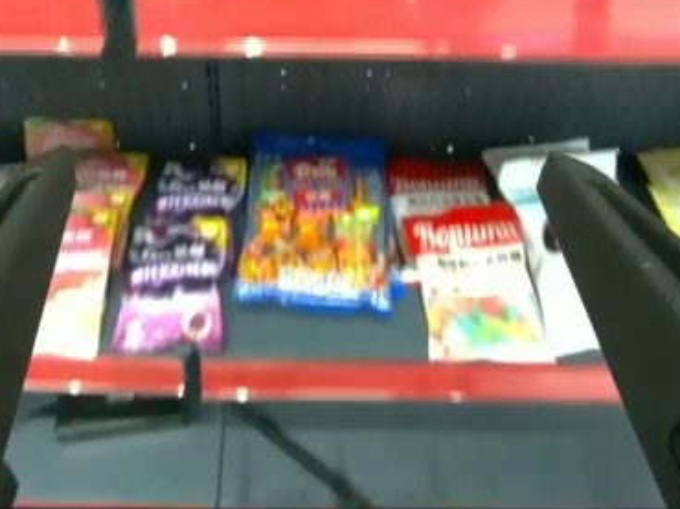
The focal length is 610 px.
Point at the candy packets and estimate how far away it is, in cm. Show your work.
Location: (313, 225)
Endpoints: (247, 217), (387, 228)
Size in the image = sqrt((387 - 247)**2 + (228 - 217)**2) = 140 px
True size ~ 15.0 cm
Distance from the camera = focal length * true size / size in the image = 610 * 15.0 / 140 = 65.4 cm
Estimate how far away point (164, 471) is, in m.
0.857
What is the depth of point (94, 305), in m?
0.593
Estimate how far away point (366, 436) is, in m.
0.898
